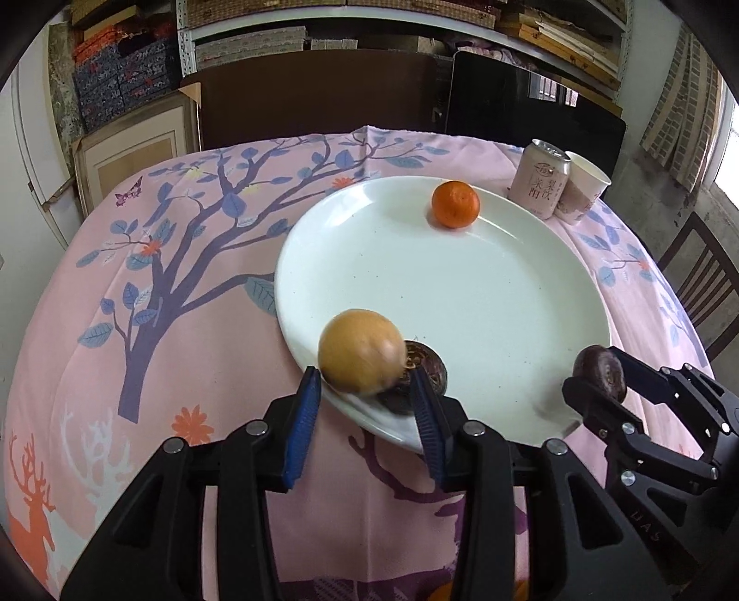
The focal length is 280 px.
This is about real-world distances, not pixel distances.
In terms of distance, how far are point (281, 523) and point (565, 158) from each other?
1.381 ft

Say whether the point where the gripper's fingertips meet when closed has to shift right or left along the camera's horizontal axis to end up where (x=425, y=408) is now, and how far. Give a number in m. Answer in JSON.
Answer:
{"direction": "right", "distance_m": 0.021}

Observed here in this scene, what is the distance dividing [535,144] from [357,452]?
35.3 centimetres

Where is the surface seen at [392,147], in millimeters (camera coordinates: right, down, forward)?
(40, -231, 372)

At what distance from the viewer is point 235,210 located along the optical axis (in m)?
0.27

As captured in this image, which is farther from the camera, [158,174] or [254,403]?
[158,174]

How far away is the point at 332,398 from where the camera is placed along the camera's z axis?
123 millimetres

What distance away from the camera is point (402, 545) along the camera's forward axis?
109mm

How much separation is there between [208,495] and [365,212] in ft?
0.80

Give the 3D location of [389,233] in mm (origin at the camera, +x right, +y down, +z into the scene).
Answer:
(21, -62, 244)

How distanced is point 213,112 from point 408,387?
41.71 inches

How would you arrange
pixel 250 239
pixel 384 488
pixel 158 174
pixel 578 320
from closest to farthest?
pixel 384 488 → pixel 578 320 → pixel 250 239 → pixel 158 174

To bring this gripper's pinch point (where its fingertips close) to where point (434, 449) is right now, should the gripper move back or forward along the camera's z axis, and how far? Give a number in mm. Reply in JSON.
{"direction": "back", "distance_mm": 53}

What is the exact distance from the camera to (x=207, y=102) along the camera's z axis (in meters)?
0.68

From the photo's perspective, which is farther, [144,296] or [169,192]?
[169,192]

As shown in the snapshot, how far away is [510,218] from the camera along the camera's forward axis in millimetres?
251

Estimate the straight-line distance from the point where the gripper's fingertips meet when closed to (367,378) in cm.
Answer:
2.3

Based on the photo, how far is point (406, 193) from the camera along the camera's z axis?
10.15 inches

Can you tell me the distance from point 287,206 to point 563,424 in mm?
304

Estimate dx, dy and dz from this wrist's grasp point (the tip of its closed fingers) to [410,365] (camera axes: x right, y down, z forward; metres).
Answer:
(0.023, -0.004, 0.010)

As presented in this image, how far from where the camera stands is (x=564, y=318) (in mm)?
194

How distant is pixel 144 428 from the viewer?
0.434ft

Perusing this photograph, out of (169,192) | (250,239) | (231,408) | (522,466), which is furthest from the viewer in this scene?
(169,192)

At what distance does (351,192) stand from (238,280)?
12.2 cm

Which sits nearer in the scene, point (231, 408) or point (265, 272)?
point (231, 408)

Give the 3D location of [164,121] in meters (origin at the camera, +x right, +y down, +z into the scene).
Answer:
(-0.696, -0.634, 0.643)

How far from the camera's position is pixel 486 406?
0.506 feet
